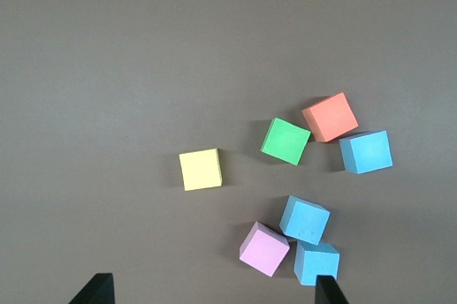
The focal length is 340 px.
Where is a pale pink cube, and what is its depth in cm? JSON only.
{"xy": [263, 249], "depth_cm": 57.2}
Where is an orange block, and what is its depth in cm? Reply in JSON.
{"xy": [331, 117], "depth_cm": 55.9}
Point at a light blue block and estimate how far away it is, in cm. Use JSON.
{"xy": [318, 259], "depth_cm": 57.1}
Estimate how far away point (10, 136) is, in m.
0.607
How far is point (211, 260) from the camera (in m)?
0.633
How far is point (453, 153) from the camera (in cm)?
62.8
